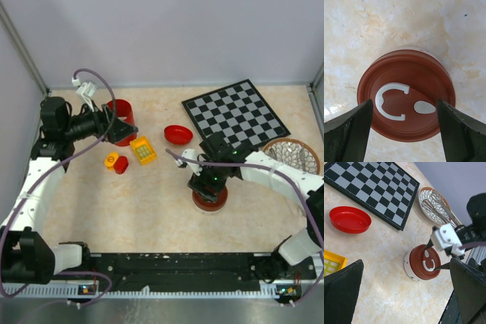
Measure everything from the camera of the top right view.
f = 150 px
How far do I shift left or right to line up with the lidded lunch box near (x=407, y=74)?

right by 0.3 centimetres

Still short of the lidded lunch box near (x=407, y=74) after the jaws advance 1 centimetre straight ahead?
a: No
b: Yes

b

